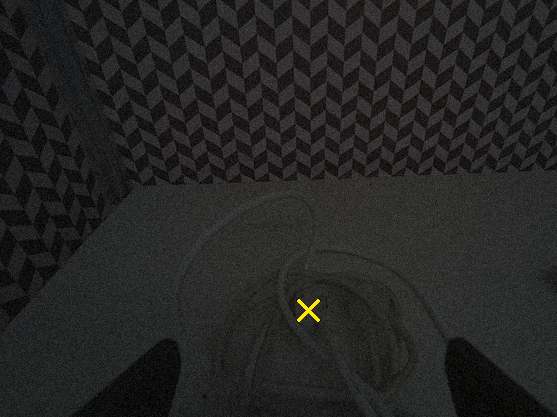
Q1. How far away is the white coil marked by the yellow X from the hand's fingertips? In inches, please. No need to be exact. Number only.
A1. 5

